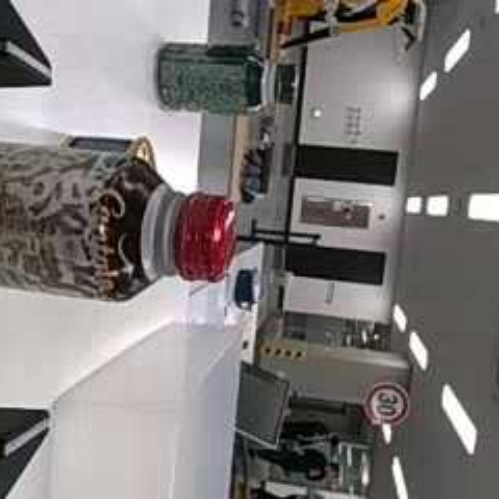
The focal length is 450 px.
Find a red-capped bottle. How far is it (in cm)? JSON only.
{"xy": [32, 221], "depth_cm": 16.9}
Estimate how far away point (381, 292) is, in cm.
1000.1
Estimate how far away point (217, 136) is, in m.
3.884
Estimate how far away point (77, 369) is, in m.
0.350
